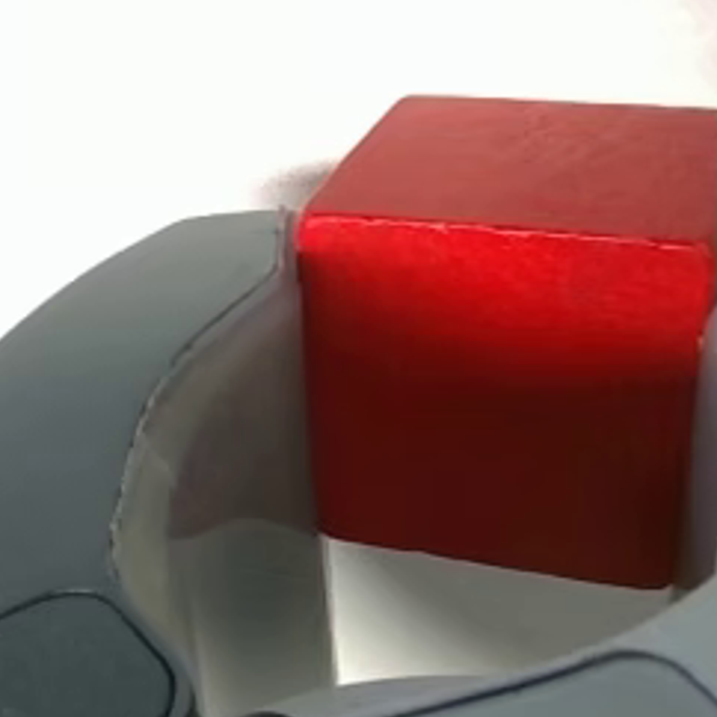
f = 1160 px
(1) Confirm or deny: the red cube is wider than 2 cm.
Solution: Yes.
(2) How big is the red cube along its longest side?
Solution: 5.3 cm.
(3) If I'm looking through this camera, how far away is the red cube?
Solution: 11.1 cm.
